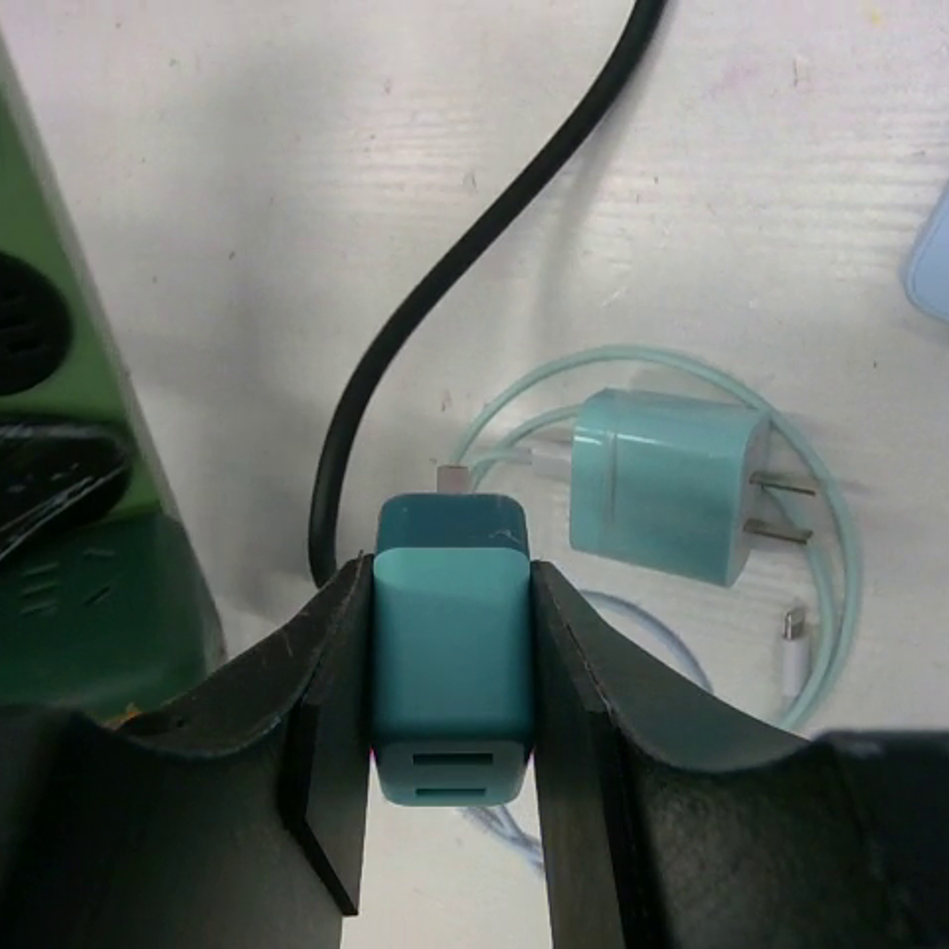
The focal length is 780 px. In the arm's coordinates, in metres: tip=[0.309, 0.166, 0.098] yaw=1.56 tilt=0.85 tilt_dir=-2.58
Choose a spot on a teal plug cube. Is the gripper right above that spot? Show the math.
Teal plug cube: pixel (451, 562)
Spot straight below the gripper: (578, 518)
Error right in the image ≈ 0.009 m (measured in the arm's xy plane; from this camera angle, the point appears left of the landing spot)
Error up in the image ≈ 0.009 m (measured in the arm's xy plane; from this camera angle, the point appears below the landing spot)
Image right, in the arm's axes = (cos(yaw), sin(yaw)) = (cos(1.56), sin(1.56)) = (0.011, 1.000)
Image up, in the arm's axes = (-sin(yaw), cos(yaw)) = (-1.000, 0.011)
Move = error right × image right + error up × image up = 0.009 × (0.011, 1.000) + 0.009 × (-1.000, 0.011) = (-0.009, 0.009) m
Goal = tip + move = (0.309, 0.166) + (-0.009, 0.009) = (0.300, 0.175) m
Length of the move = √((-0.009)² + 0.009²) = 0.013 m
Lined up (within 0.02 m)? 0.013 < 0.02, so yes
